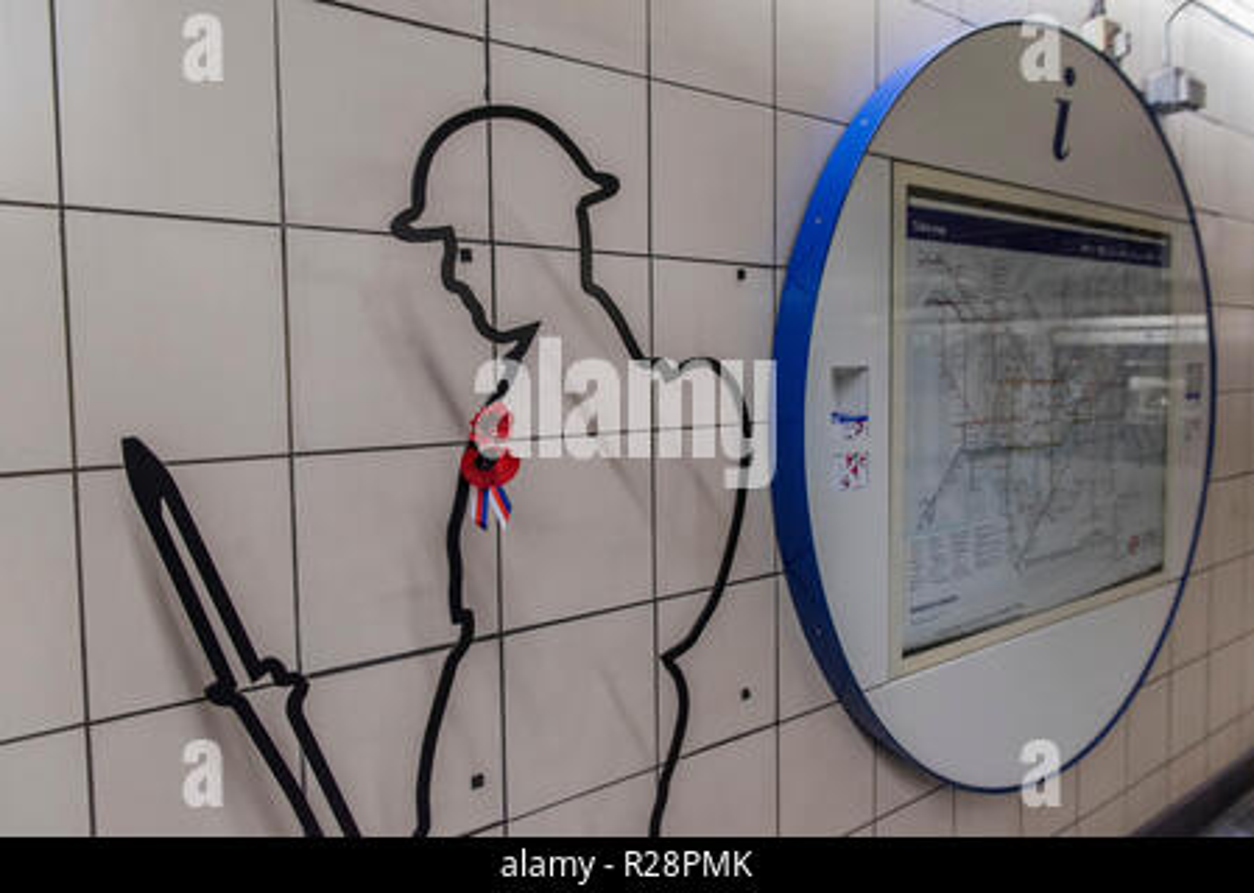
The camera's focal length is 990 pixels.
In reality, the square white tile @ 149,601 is 0.36 m wide.
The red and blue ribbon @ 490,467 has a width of 0.08 m.
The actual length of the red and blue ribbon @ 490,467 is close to 0.18 m.
